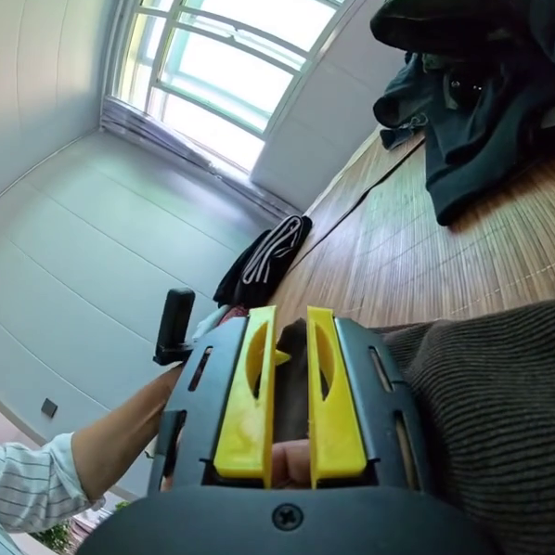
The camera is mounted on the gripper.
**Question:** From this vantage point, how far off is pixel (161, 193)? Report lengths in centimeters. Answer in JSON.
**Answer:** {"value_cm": 240.0}

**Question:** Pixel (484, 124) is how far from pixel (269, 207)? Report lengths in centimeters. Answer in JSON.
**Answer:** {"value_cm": 246.6}

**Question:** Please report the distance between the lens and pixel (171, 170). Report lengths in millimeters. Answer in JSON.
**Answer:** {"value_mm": 2605}

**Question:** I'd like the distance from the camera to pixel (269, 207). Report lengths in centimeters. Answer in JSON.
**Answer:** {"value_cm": 258.1}

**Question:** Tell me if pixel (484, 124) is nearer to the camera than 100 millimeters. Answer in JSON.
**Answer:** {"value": false}

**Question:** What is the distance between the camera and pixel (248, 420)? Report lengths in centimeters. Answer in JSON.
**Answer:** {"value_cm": 6.5}

